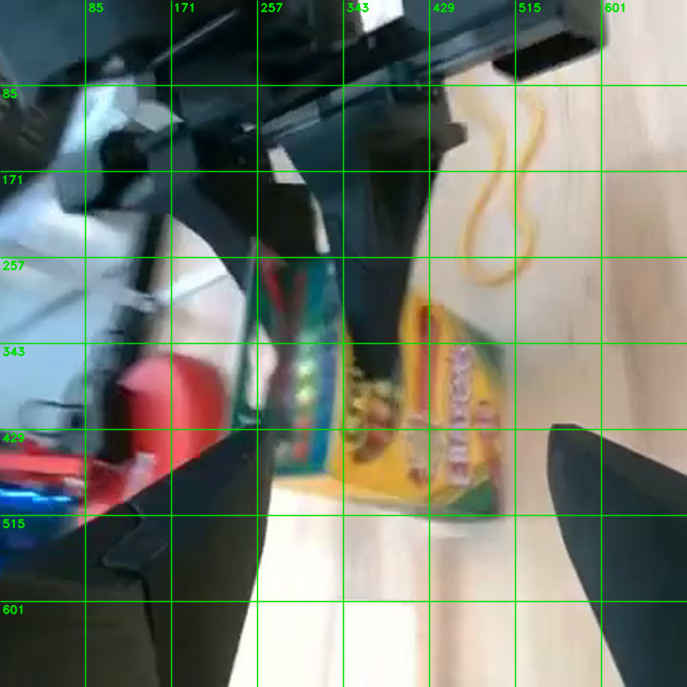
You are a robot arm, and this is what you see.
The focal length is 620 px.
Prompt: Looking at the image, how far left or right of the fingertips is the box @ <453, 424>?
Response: Right by 0.9 inches

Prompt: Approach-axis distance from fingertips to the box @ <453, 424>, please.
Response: 3.8 inches

